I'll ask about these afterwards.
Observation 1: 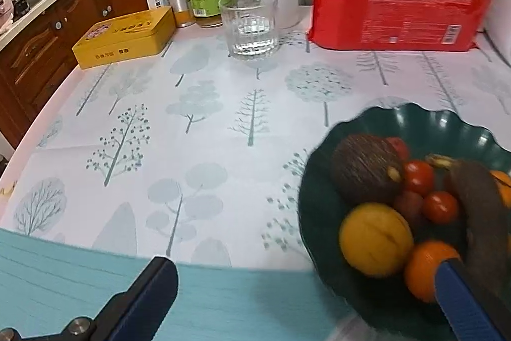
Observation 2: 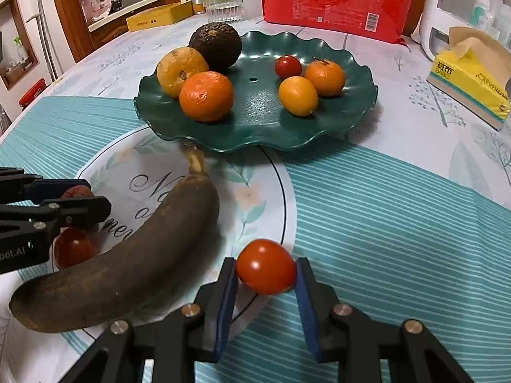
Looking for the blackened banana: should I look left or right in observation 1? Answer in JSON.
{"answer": "right"}
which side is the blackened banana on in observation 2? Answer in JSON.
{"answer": "left"}
